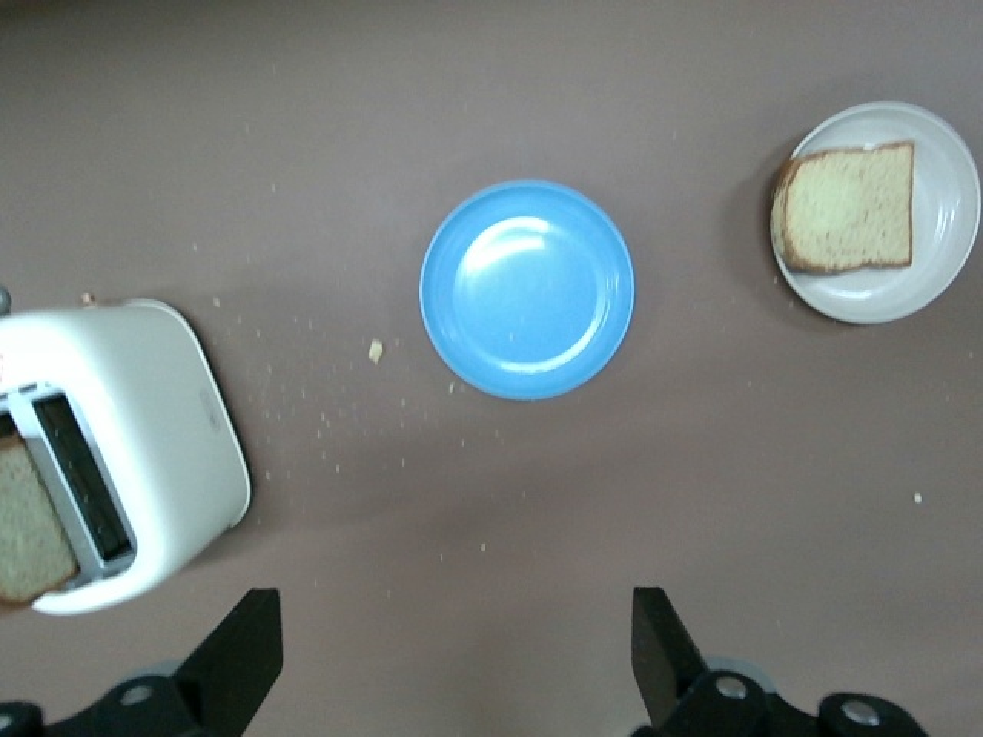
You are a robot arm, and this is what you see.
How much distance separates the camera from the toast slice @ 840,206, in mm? 535 millimetres
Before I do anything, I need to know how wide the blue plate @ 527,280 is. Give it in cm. 19.9 centimetres
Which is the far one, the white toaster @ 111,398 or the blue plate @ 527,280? the blue plate
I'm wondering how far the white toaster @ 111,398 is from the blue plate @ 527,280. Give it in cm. 35.2 centimetres
